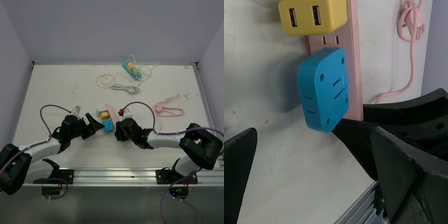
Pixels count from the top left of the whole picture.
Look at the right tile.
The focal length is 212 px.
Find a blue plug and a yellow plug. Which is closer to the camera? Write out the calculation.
Blue plug: at (322, 89), depth: about 16.7 cm
Yellow plug: at (312, 12), depth: about 14.0 cm
Depths: 14.0 < 16.7
Closer to the camera: yellow plug
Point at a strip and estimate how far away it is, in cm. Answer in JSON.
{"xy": [352, 45], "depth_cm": 18.6}
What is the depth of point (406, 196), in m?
0.089
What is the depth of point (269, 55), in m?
0.174
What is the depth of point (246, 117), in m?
0.165
